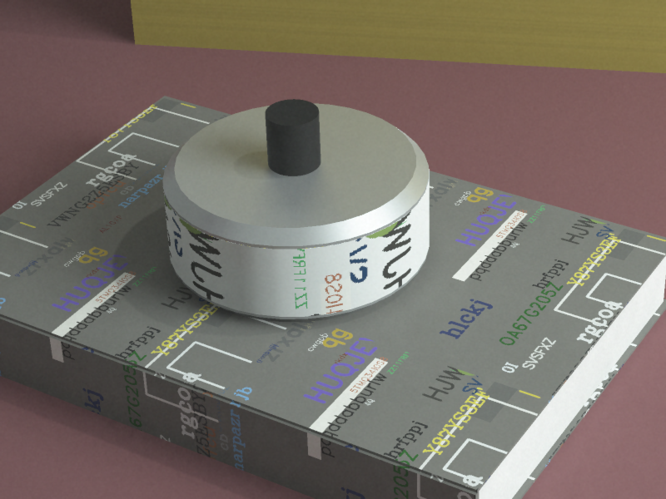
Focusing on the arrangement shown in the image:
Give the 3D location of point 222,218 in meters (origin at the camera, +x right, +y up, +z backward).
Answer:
(-0.033, 0.009, -0.536)

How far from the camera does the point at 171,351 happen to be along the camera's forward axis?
539 millimetres

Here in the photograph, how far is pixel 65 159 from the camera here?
2.253ft

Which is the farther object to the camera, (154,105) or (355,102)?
(355,102)

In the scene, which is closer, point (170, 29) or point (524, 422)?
point (524, 422)

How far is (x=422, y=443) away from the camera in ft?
1.638

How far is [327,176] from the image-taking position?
0.554 m

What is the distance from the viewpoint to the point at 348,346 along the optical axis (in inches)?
21.19

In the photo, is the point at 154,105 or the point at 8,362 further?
the point at 154,105

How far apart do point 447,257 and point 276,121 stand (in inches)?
2.97

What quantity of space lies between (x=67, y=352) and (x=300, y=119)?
0.334 feet

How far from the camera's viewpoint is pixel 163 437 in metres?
0.543

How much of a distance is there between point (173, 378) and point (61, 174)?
0.129 m

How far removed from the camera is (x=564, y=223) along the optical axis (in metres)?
0.592

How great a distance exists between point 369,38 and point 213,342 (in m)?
0.240

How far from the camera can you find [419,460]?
0.493 m

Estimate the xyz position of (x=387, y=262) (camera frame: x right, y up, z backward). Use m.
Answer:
(0.017, -0.004, -0.545)
